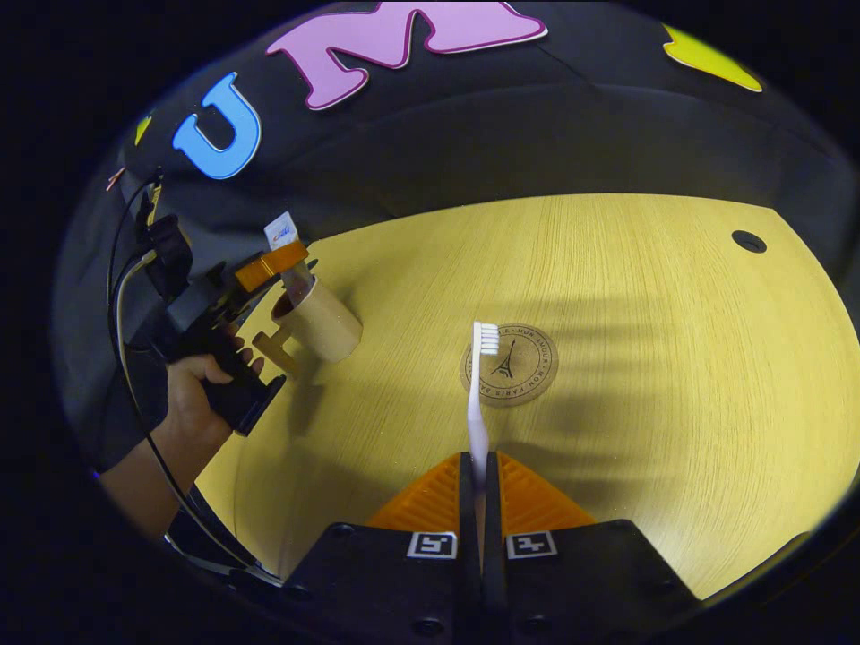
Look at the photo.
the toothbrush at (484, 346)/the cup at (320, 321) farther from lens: The cup.
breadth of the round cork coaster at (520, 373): 0.069 meters.
